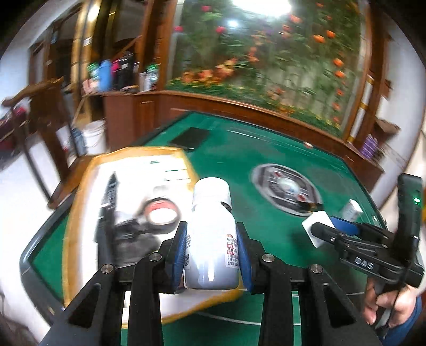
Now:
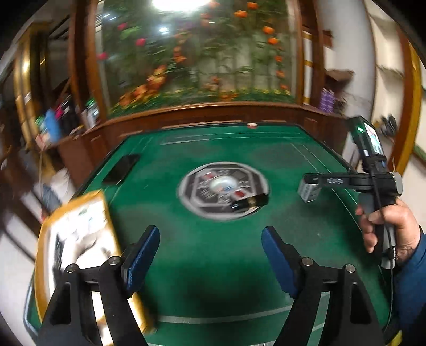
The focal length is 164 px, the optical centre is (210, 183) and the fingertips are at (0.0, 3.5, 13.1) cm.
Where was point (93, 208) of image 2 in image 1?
[169, 162]
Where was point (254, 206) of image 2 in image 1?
[311, 211]
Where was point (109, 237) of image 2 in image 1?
[189, 197]
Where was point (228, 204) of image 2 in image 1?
[293, 203]
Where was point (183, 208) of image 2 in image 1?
[257, 193]
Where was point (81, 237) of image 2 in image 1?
[152, 185]
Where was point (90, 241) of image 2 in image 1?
[160, 194]
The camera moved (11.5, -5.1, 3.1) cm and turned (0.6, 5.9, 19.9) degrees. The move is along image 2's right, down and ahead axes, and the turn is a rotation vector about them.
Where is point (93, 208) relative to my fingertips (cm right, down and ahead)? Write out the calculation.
Match in image 1: (169, 162)
Lens distortion: too large to triangulate
Depth by eye ≈ 25.7 cm
Right of the camera ≈ -22.9 cm
Down from the camera ≈ 4.9 cm
Offset = (right, down, depth) - fingertips = (-22.9, 4.9, 25.7) - (0.0, 3.5, 13.1) = (-22.9, 1.4, 12.6) cm
Between the fingers? no
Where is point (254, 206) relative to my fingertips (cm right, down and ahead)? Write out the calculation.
Match in image 1: (311, 211)
Lens distortion: too large to triangulate
Depth by eye ≈ 28.6 cm
Right of the camera ≈ 8.0 cm
Down from the camera ≈ 4.0 cm
Offset = (right, down, depth) - fingertips = (8.0, 4.0, 28.6) - (0.0, 3.5, 13.1) = (8.0, 0.5, 15.5) cm
Between the fingers? no
